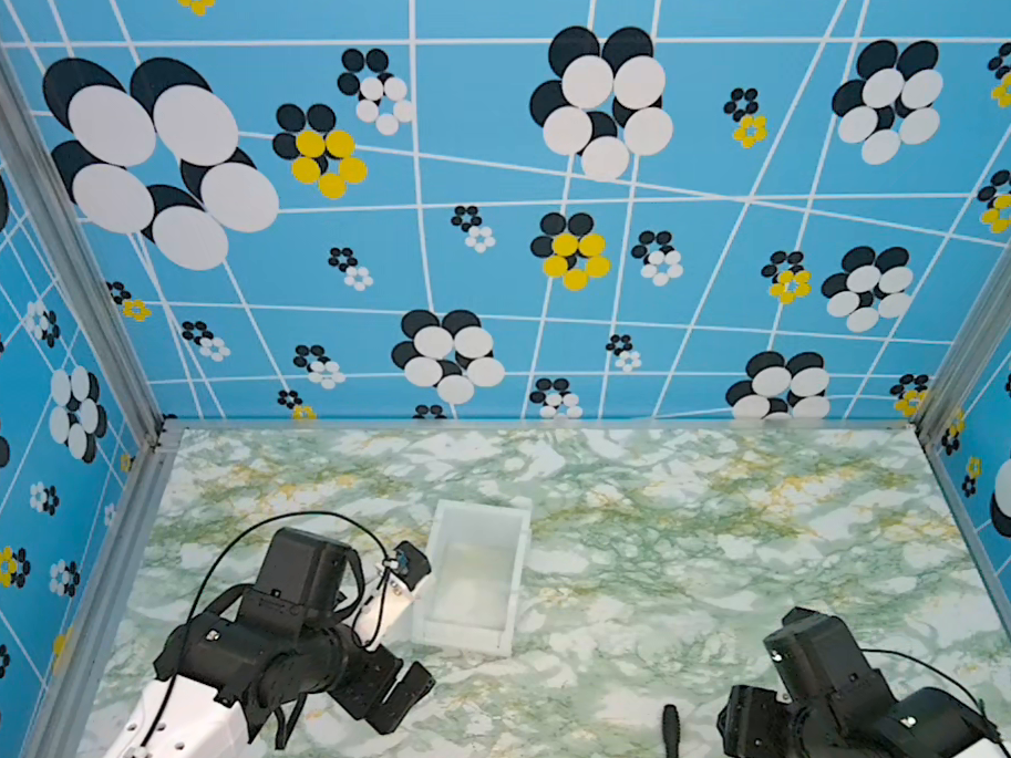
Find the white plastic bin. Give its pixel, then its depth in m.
(477, 549), 1.078 m
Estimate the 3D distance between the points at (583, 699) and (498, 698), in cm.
9.8
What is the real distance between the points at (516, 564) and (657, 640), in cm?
20.1
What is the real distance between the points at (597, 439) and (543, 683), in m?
0.41
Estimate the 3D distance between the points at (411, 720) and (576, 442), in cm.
48.8
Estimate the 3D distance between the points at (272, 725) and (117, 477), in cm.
49.1
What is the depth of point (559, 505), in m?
1.13
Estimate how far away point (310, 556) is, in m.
0.60
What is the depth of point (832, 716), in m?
0.64
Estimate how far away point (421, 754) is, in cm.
91.0
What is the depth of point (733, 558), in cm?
107.5
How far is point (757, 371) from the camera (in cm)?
119.6
